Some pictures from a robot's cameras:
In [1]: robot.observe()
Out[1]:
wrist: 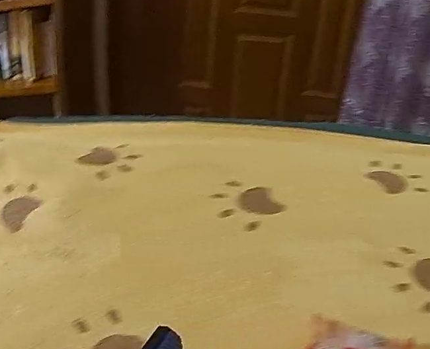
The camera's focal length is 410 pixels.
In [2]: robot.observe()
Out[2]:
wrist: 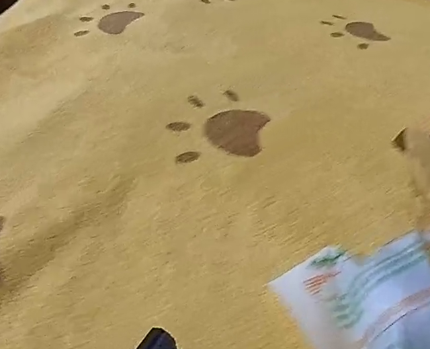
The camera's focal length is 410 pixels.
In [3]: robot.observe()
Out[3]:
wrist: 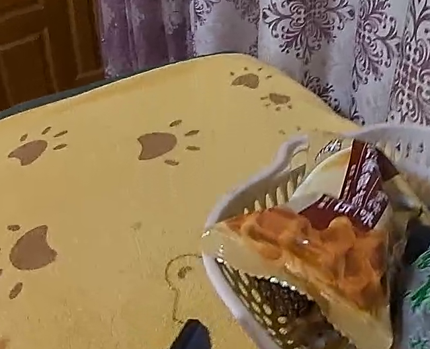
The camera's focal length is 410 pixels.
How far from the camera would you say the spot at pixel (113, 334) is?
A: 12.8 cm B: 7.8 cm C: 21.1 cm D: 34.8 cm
C
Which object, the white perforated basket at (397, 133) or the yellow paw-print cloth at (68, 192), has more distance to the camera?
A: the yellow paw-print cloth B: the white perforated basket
A
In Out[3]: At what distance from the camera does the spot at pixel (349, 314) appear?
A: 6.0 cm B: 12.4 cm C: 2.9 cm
B
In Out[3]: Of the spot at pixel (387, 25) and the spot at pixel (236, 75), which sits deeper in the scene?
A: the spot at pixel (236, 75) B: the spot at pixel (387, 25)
A
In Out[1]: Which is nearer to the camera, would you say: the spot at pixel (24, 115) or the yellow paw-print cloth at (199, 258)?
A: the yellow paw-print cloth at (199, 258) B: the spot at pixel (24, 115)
A
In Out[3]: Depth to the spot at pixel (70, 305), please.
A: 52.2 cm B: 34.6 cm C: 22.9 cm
C
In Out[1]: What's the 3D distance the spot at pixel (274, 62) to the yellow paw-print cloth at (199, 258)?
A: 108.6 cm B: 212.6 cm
A
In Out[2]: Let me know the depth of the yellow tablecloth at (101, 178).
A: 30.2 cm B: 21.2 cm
B
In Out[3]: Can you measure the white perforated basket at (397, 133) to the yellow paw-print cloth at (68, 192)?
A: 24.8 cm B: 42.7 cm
A
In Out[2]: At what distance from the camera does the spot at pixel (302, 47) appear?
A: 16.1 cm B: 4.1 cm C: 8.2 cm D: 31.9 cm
D
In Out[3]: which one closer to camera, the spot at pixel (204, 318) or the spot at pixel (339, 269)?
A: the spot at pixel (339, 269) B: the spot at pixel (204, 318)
A
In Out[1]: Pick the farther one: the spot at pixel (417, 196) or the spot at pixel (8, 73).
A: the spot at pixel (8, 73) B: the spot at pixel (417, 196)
A
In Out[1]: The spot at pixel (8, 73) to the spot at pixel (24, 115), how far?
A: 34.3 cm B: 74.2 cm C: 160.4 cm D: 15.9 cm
D
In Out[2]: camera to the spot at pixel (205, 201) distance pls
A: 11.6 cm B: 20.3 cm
B
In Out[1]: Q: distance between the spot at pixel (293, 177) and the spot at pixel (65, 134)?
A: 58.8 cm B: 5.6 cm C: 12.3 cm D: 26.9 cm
D
